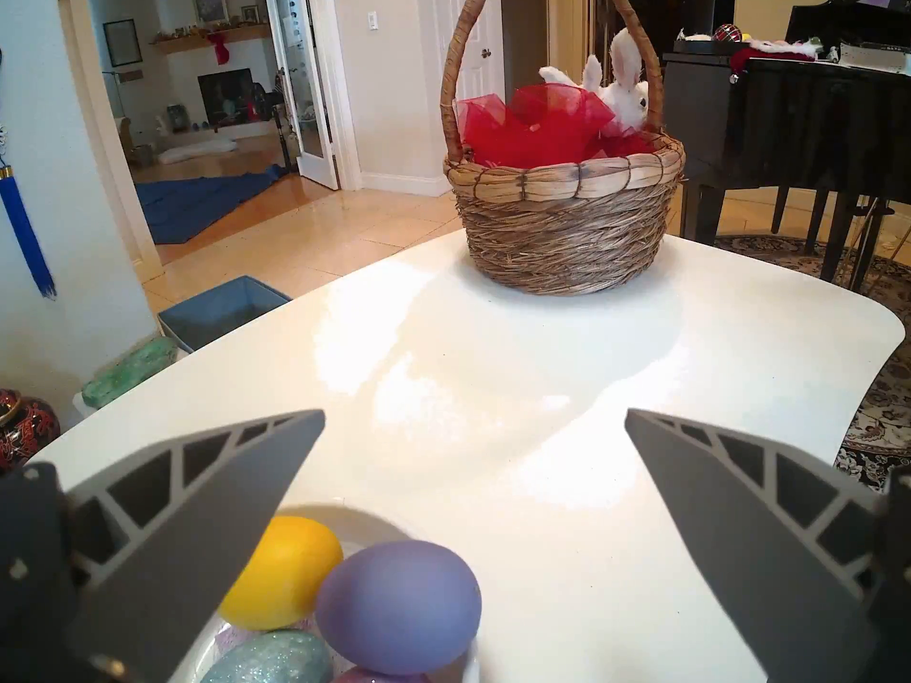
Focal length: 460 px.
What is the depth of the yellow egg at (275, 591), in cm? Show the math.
Real size ≈ 4.4 cm
Opposite edges: (253, 629), (317, 522)
Size in the image = √((317 − 253)² + (629 − 522)²) = 125 px
Depth = focal length × real size ÷ size in the image = 460 × 4.4 ÷ 125 = 16.2 cm
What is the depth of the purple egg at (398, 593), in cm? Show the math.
Real size ≈ 3.9 cm
Opposite edges: (398, 542), (398, 674)
Size in the image = 674 − 542 = 132 px
Depth = focal length × real size ÷ size in the image = 460 × 3.9 ÷ 132 = 13.6 cm
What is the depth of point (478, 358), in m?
0.365
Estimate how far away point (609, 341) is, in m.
0.371
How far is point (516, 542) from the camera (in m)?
0.229
